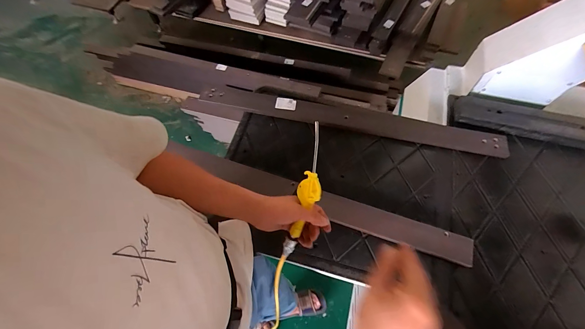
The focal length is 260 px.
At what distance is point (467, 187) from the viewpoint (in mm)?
698

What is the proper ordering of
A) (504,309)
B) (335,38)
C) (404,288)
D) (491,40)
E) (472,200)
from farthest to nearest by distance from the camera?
(335,38), (491,40), (472,200), (504,309), (404,288)

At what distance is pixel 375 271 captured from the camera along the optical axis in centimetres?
34.7

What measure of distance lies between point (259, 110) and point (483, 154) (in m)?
0.65

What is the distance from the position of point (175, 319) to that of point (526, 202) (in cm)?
84.1

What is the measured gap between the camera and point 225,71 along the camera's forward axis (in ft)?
5.09

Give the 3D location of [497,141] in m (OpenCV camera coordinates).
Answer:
(0.573, -0.065, 0.732)

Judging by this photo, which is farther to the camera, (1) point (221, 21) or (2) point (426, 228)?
(1) point (221, 21)

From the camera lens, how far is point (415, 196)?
2.283ft

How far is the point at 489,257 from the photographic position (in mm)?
621

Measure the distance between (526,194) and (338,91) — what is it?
1082mm

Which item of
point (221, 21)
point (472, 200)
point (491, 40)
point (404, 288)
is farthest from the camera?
point (221, 21)

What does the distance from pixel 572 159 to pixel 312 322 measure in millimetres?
1171

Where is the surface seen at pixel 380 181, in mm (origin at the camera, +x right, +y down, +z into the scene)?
(240, 47, 712)

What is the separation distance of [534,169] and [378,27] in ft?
3.52

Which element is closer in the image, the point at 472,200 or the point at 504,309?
the point at 504,309

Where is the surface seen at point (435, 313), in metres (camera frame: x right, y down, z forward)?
(0.163, 0.170, 0.297)

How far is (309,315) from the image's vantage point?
1.27 m

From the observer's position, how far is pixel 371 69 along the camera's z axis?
62.11 inches

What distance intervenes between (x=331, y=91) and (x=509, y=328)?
1.30 meters

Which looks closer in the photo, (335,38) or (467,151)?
(467,151)

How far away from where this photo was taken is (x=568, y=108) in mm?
834

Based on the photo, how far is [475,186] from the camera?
700mm
